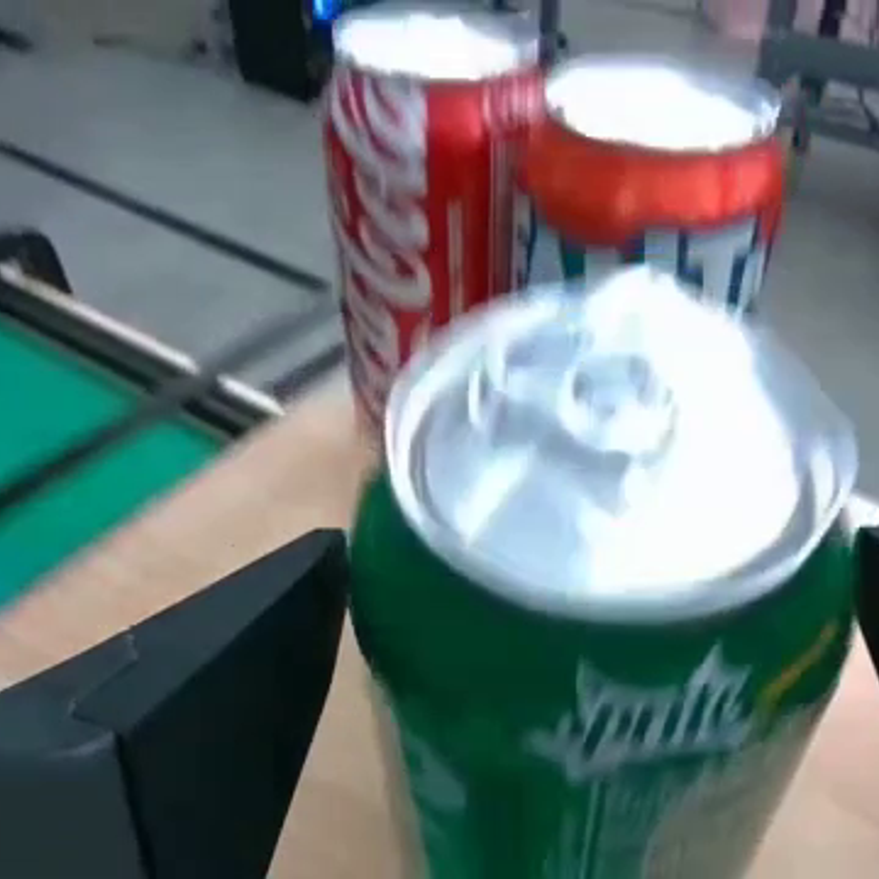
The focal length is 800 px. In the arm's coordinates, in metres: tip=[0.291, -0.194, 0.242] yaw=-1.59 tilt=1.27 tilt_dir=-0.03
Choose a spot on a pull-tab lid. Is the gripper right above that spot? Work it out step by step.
Pull-tab lid: at (606, 421)
Spot straight below the gripper: (618, 568)
Offset right in the picture ≈ -0.004 m
Offset up in the picture ≈ -0.007 m (measured in the arm's xy plane; from this camera angle, the point appears above the landing spot)
Picture right, in the arm's axes = (cos(yaw), sin(yaw)) = (cos(-1.59), sin(-1.59)) = (-0.019, -1.000)
Picture up, in the arm's axes = (-sin(yaw), cos(yaw)) = (1.000, -0.019)
Move = offset right × picture right + offset up × picture up = -0.004 × (-0.019, -1.000) + (-0.007) × (1.000, -0.019) = (-0.007, 0.004) m
Target = tip + move = (0.291, -0.194) + (-0.007, 0.004) = (0.284, -0.190) m
Length of the move = √((-0.007)² + 0.004²) = 0.008 m
Lined up (within 0.02 m)? 0.008 < 0.02, so yes
